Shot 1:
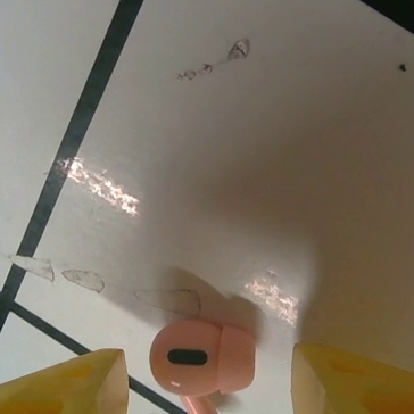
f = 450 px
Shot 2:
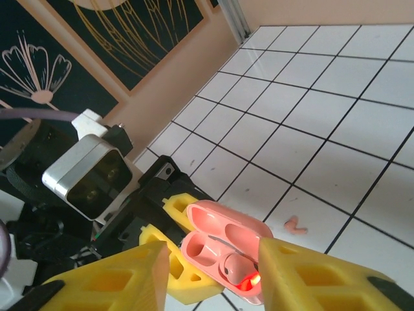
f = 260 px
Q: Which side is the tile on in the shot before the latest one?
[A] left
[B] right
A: [A] left
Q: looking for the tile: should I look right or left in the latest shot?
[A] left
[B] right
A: [B] right
